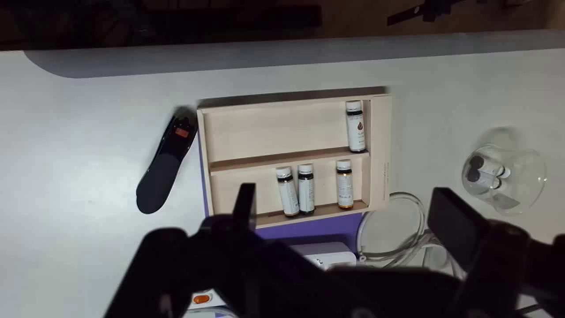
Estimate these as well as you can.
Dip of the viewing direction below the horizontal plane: 70 deg
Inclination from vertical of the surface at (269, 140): 89 deg
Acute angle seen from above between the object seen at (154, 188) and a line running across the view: 61 deg
